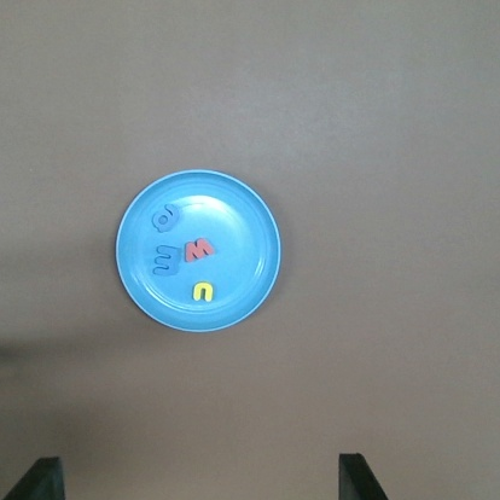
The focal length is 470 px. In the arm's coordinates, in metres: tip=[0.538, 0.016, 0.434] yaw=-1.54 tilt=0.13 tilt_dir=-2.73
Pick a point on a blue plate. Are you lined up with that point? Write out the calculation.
Blue plate: pixel (238, 231)
Spot straight below the gripper: (204, 260)
Offset right in the image ≈ 0.043 m
Offset up in the image ≈ 0.035 m
Image right, in the arm's axes = (cos(yaw), sin(yaw)) = (cos(-1.54), sin(-1.54)) = (0.031, -1.000)
Image up, in the arm's axes = (-sin(yaw), cos(yaw)) = (1.000, 0.031)
Move = offset right * image right + offset up * image up = 0.043 * (0.031, -1.000) + 0.035 * (1.000, 0.031) = (0.036, -0.042) m
Goal = tip + move = (0.538, 0.016) + (0.036, -0.042) = (0.574, -0.026) m
Distance to move = sqrt(0.036^2 + (-0.042)^2) = 0.055 m
Lined up (within 0.02 m)? 0.055 >= 0.02, so no
